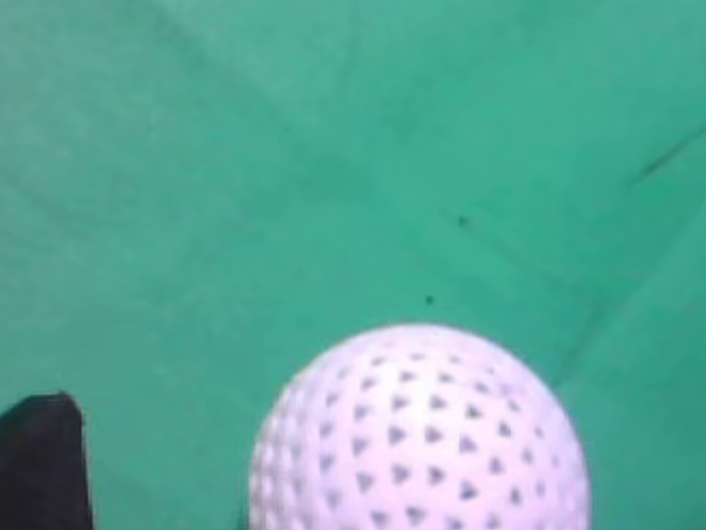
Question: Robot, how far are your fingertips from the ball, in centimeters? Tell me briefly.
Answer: My estimate: 1.4 centimetres.

